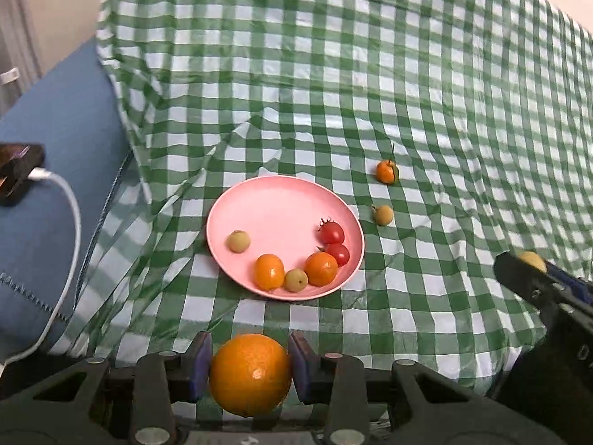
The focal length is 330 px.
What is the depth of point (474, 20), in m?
0.48
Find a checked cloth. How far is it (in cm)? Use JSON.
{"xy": [242, 70], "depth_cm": 56.5}
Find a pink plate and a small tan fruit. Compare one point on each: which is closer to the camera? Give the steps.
Pink plate: at (281, 211), depth ≈ 44.5 cm
Small tan fruit: at (237, 241), depth ≈ 39.3 cm
Comparison: 39.3 < 44.5
Closer: small tan fruit
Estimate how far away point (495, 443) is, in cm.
4.6
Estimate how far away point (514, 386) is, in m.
0.29
